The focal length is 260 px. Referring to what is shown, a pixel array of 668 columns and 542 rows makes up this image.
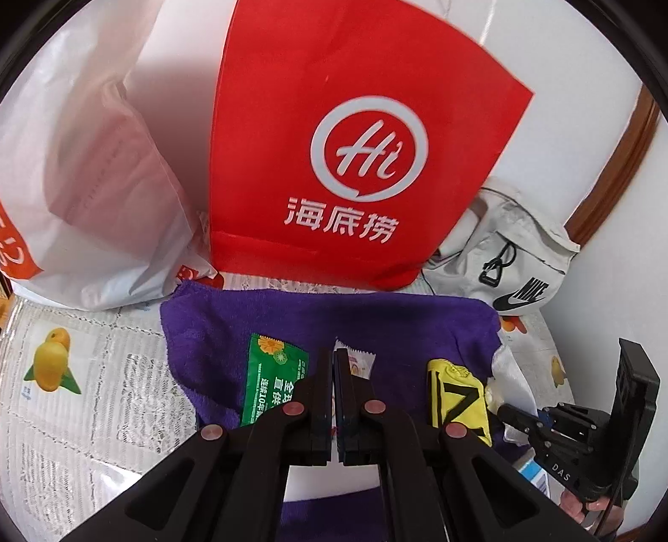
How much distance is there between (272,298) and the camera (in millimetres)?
208

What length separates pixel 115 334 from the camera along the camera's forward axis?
16.5cm

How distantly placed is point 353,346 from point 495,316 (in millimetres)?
203

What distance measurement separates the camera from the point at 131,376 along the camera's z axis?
0.496 feet

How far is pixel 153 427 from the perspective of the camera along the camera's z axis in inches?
5.28

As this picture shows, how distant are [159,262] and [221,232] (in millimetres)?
62

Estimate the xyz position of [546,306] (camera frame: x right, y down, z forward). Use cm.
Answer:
(57.9, 8.3, 52.8)

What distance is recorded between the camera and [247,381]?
0.174 m

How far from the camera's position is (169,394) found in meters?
0.156

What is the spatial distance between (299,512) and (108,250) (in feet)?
0.748

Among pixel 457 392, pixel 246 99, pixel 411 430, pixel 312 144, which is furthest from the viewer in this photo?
pixel 457 392

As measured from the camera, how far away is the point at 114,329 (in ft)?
0.547

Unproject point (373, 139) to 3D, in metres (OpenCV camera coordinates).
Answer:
(0.028, -0.092, 0.163)

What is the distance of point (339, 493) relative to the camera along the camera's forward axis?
0.470 ft

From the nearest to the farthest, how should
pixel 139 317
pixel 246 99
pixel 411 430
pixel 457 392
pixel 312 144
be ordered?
pixel 411 430 < pixel 246 99 < pixel 312 144 < pixel 139 317 < pixel 457 392

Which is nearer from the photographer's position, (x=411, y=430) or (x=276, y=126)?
(x=411, y=430)

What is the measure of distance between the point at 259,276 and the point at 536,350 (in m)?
0.478

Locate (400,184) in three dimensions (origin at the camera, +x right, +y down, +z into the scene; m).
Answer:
(0.052, -0.068, 0.193)

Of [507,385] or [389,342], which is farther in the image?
[389,342]

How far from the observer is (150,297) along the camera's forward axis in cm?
18.7

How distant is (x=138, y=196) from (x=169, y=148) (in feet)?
0.438

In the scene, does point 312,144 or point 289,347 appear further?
point 289,347

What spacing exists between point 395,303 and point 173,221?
0.727 ft
